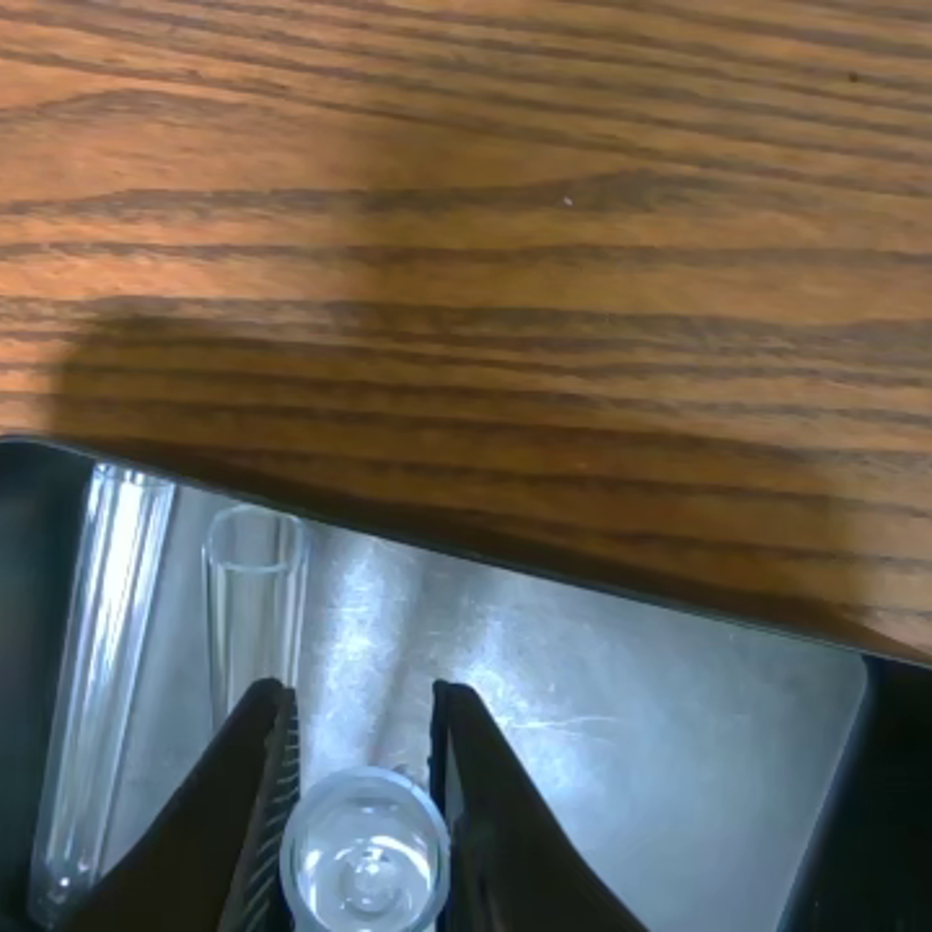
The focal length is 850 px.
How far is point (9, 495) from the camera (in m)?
0.163
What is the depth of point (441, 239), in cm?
16.7
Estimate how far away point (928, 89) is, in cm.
14.9
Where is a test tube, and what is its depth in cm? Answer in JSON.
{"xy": [128, 495], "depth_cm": 18.3}
